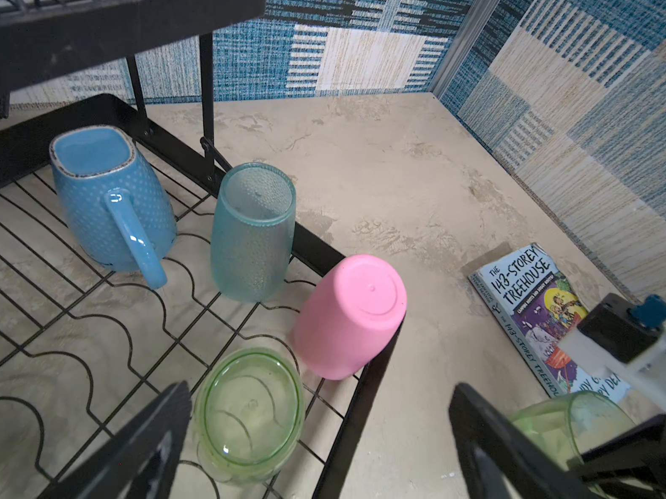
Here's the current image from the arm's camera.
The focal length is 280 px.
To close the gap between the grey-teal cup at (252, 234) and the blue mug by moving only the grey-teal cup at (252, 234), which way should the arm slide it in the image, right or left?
left
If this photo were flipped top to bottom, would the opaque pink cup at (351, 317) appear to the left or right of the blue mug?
right
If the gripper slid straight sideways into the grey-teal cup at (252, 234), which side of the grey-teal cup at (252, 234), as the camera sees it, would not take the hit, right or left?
left
